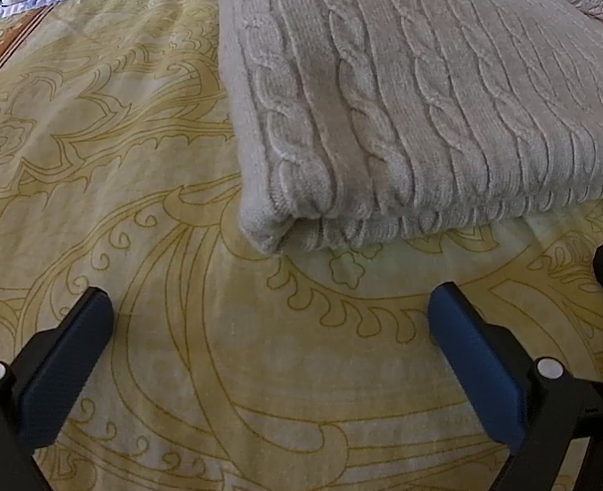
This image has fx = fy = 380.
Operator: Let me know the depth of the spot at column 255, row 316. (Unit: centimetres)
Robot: 11.4 cm.
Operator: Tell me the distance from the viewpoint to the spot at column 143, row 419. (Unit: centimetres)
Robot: 9.4 cm.
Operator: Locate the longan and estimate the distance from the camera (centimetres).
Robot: Not visible.
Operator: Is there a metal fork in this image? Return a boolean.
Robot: False
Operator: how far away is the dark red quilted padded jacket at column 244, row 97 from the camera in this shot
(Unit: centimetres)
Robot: Not in frame.
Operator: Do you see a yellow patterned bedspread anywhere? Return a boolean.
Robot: True
